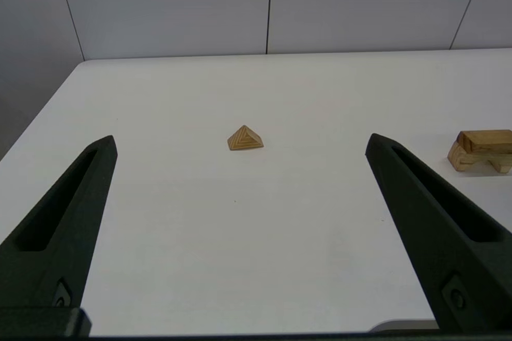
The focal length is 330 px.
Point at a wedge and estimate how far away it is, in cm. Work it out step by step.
Location: (245, 138)
Opposite edges: (227, 139), (258, 135)
Apparent size = √((258 − 227)² + (139 − 135)²) = 31 px
Real size ≈ 4.4 cm
Distance from the camera = focal length × real size / apparent size = 330 × 4.4 / 31 = 46.8 cm
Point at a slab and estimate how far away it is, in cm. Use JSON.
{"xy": [491, 141], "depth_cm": 38.9}
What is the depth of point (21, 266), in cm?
7.0
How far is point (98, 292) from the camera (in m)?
0.30
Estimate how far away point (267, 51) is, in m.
0.71
